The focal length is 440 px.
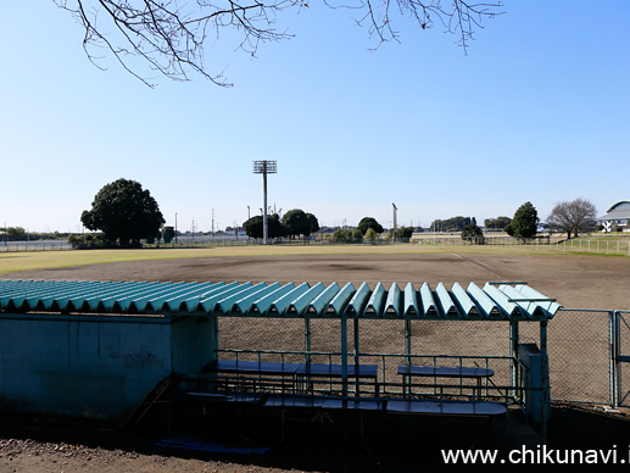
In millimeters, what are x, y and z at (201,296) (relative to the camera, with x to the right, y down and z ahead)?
(-2215, 1183, 8715)

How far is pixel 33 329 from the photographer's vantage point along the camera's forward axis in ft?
29.9

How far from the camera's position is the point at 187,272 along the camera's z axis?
35.5 m

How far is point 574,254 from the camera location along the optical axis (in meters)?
54.1

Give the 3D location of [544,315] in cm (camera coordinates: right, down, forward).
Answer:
(379, 130, 731)

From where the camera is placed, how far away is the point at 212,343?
34.5ft

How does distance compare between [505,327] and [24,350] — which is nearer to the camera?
[24,350]

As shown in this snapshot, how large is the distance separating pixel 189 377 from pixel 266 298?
212 cm

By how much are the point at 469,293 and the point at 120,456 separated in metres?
7.24

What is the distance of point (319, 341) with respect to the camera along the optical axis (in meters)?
14.3

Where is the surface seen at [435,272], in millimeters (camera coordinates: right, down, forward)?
(9350, 2799, 34291)

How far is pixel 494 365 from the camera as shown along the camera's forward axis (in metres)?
11.7

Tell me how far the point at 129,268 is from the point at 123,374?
33087 mm

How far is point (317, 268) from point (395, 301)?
2984 centimetres

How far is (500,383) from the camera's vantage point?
10313 mm

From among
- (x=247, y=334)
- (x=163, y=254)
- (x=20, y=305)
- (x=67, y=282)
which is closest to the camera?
(x=20, y=305)

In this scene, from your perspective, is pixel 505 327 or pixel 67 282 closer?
pixel 67 282

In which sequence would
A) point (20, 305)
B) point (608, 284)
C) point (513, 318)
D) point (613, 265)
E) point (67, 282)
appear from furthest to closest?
1. point (613, 265)
2. point (608, 284)
3. point (67, 282)
4. point (20, 305)
5. point (513, 318)

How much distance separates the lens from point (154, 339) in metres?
8.61

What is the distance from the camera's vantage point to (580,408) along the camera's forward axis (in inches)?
346

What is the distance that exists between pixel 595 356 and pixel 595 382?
2.12 metres

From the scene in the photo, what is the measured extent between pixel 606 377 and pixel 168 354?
1004 centimetres

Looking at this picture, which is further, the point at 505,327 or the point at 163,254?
the point at 163,254
